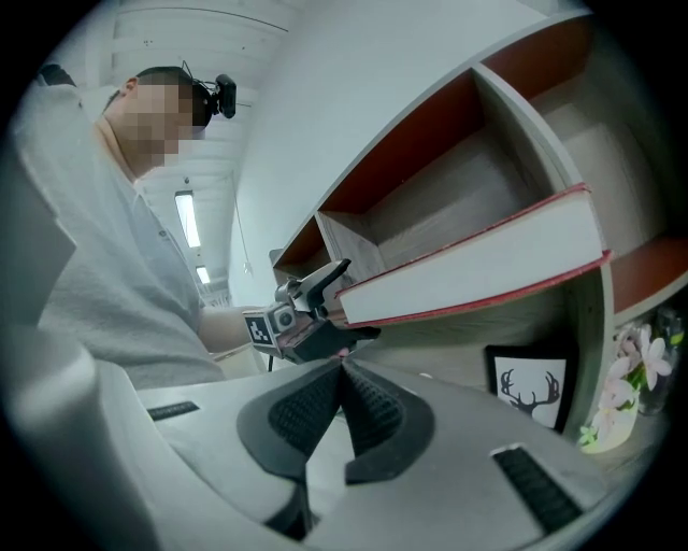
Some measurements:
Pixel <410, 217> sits 0.283 m from the camera.
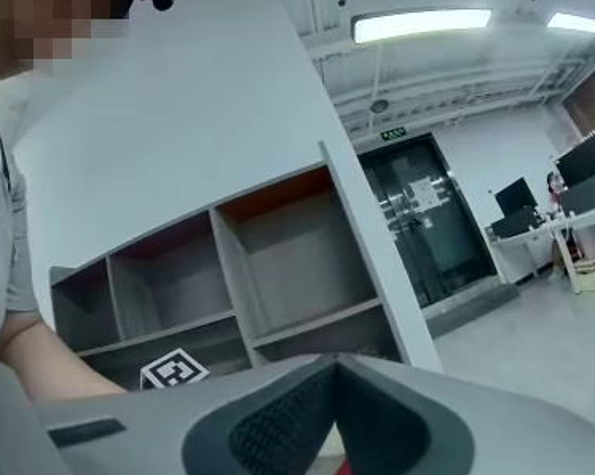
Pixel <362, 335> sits 0.487 m from the camera.
